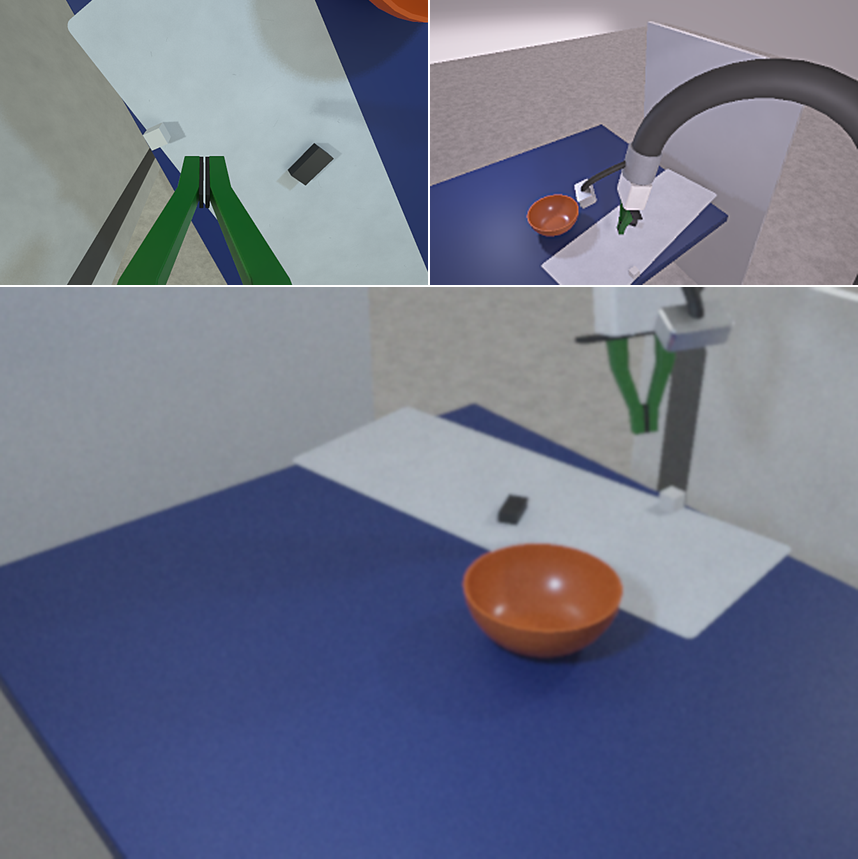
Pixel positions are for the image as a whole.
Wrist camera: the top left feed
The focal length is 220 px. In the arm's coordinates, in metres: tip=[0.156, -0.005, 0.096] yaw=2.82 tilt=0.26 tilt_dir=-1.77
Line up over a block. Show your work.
Block: at (156, 136)
Spot straight below the gripper: (207, 113)
Offset right in the image ~ -0.052 m
Offset up in the image ~ -0.019 m
Image right, in the arm's axes = (cos(yaw), sin(yaw)) = (cos(2.82), sin(2.82)) = (-0.949, 0.316)
Image up, in the arm's axes = (-sin(yaw), cos(yaw)) = (-0.316, -0.949)
Move = offset right * image right + offset up * image up = -0.052 * (-0.949, 0.316) + (-0.019) * (-0.316, -0.949) = (0.055, 0.002) m
Target = tip + move = (0.156, -0.005) + (0.055, 0.002) = (0.211, -0.003) m
Distance to move = sqrt(0.055**2 + 0.002**2) = 0.055 m
Lined up already (within 0.02 m)? 0.055 >= 0.02, so no
